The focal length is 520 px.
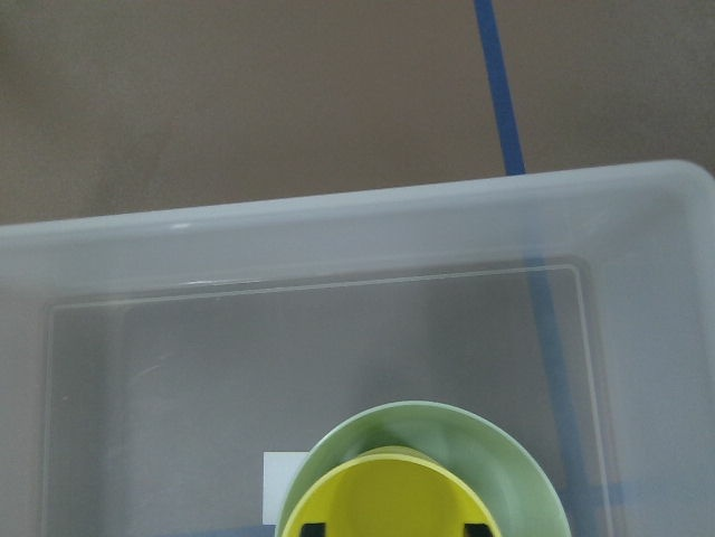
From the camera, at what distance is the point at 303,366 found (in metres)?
0.275

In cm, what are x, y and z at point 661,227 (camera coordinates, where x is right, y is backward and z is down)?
(11.3, -19.3, -1.6)

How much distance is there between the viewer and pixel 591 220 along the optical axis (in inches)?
8.55

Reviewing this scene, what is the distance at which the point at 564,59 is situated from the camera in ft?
0.944

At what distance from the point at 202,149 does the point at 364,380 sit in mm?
163

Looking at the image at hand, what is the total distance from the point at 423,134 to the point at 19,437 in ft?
0.905

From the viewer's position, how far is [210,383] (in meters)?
0.279

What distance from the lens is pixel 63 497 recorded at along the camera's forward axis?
10.94 inches

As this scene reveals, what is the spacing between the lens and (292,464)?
0.267 meters

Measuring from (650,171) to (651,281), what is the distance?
0.054 meters

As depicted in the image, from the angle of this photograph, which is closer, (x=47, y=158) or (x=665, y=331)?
(x=665, y=331)

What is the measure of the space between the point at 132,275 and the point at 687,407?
253mm

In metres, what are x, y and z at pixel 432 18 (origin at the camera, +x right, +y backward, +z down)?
(0.043, -0.301, -0.147)

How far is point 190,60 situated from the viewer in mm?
315

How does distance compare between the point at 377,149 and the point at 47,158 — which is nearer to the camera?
the point at 377,149

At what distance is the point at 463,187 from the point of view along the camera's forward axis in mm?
179

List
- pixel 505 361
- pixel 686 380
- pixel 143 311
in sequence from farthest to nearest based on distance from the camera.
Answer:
pixel 143 311 > pixel 505 361 > pixel 686 380

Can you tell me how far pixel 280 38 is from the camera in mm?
311

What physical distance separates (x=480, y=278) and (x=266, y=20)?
0.200 meters

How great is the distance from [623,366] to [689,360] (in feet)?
0.183

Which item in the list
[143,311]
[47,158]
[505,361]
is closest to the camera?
[505,361]

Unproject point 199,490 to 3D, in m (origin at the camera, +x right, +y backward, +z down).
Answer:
(-0.083, -0.270, 0.114)
